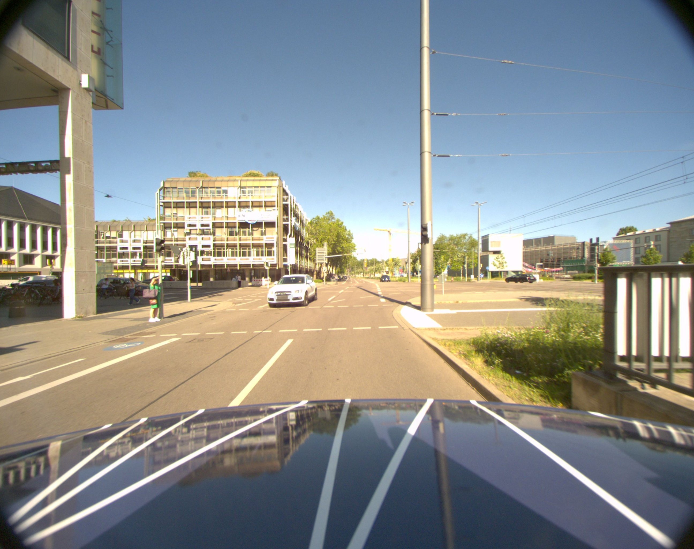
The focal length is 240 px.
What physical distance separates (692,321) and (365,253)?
4295cm

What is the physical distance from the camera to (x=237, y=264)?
157 ft

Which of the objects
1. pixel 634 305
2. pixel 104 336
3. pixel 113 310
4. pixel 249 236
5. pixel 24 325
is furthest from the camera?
pixel 249 236

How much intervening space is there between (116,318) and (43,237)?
6839 centimetres

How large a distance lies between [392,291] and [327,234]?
34461mm

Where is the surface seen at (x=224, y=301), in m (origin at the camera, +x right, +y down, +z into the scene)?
(-8.75, 1.71, 17.17)

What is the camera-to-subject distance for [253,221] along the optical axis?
4647cm

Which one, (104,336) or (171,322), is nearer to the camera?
(104,336)

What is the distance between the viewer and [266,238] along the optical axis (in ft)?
154

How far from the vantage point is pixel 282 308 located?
12.7 m

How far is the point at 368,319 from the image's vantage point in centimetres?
856

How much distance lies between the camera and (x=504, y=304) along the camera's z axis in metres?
11.1

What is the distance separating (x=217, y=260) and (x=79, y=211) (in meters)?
40.5

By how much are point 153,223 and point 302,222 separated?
33.0 metres

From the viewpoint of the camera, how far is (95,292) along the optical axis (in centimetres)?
1060

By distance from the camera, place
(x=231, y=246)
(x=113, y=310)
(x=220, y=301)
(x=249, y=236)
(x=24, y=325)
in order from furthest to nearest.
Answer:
(x=249, y=236)
(x=231, y=246)
(x=220, y=301)
(x=113, y=310)
(x=24, y=325)

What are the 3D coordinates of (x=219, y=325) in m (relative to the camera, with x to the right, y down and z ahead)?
(-4.66, 1.75, 8.79)

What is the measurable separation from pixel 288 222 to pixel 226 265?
14.5 m

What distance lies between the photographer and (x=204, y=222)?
47556 mm

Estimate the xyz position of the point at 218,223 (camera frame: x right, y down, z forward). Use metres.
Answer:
(-25.47, -10.43, 47.93)

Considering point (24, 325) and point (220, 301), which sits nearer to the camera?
point (24, 325)

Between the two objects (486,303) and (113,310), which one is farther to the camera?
(113,310)

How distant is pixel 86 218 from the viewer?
10291mm
